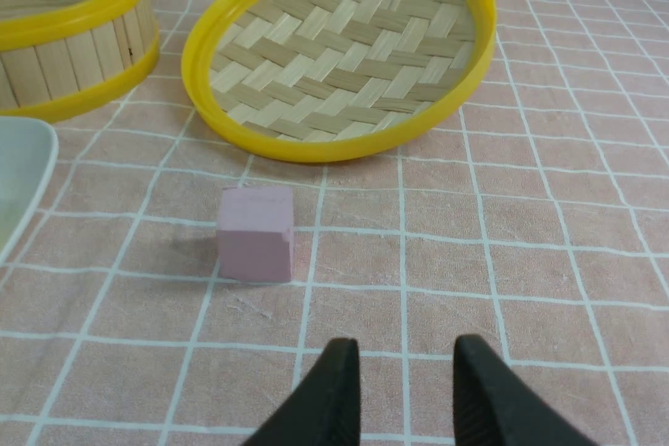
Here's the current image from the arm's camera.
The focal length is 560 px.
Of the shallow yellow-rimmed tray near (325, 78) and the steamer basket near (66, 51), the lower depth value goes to the steamer basket.
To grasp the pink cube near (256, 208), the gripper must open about 4 cm.
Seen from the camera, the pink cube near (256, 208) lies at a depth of 27 cm.
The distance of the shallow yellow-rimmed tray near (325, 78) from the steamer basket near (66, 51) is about 17 cm.
